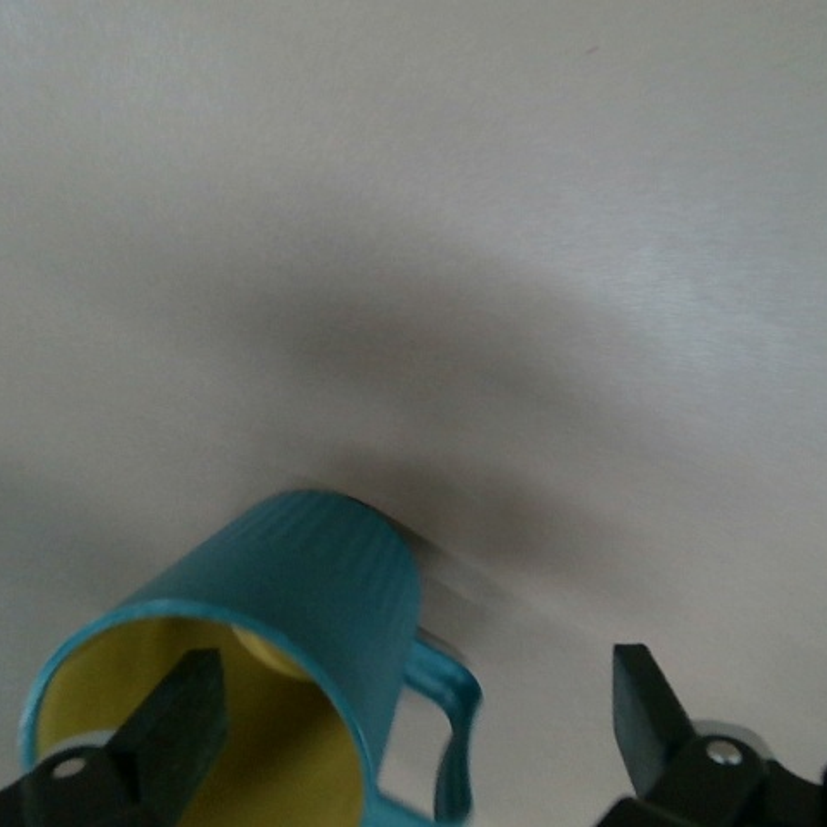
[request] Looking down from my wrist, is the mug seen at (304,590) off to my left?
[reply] Yes
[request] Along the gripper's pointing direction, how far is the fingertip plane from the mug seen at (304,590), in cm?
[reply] 0.6 centimetres
